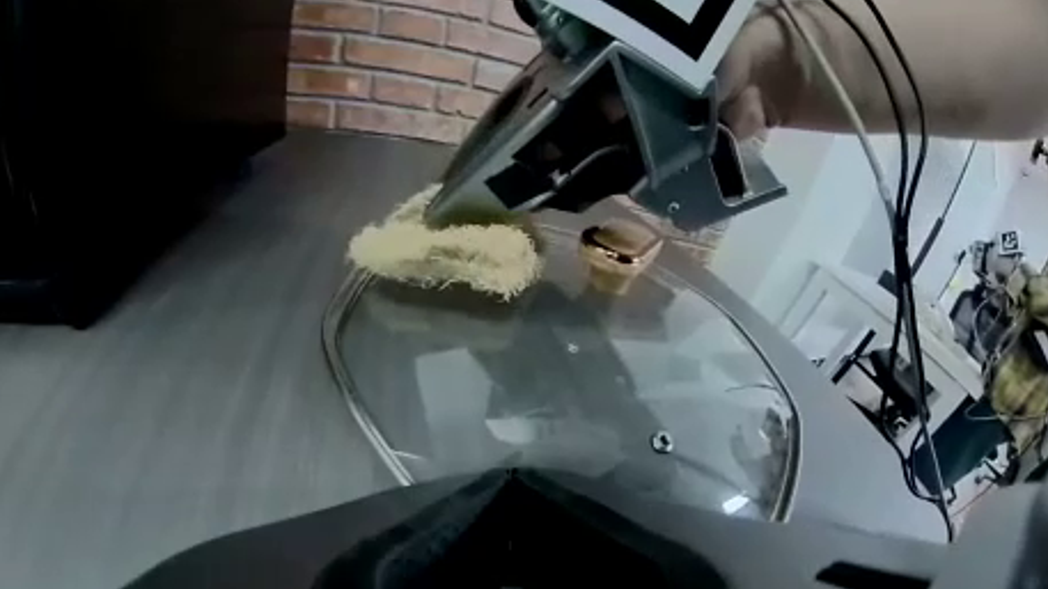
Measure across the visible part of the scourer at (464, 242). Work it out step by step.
Physical span ≈ 8.8 cm
Edge pixels: (367, 226), (537, 254)
Apparent span = sqrt((537 - 367)^2 + (254 - 226)^2) = 172 px
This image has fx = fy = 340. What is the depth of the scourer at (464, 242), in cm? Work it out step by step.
Distance = focal length * physical span / apparent span = 340 * 8.8 / 172 = 17.4 cm
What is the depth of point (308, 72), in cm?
50.6
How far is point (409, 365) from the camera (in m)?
0.169
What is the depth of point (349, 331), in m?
0.178
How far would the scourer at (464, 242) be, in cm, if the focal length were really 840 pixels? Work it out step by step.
Distance = focal length * physical span / apparent span = 840 * 8.8 / 172 = 43.0 cm
